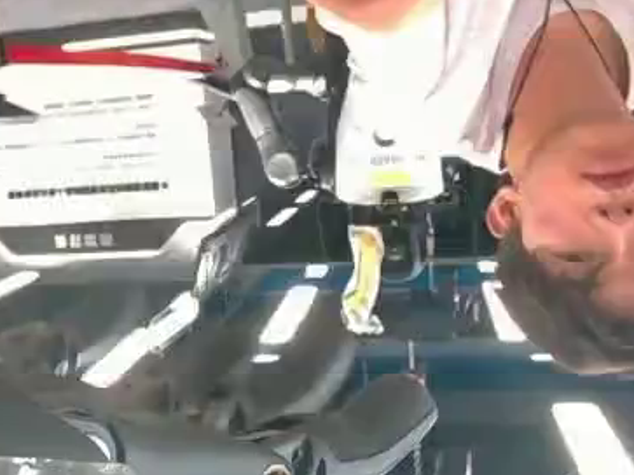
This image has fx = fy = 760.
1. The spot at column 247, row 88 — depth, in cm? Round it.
207 centimeters
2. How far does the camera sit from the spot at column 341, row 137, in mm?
1973 millimeters
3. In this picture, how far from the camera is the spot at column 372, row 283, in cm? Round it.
204 centimeters
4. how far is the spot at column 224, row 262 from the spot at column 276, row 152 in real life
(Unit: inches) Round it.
129 inches
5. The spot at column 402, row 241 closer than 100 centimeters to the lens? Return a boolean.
false
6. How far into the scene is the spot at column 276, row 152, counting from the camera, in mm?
2034 millimeters
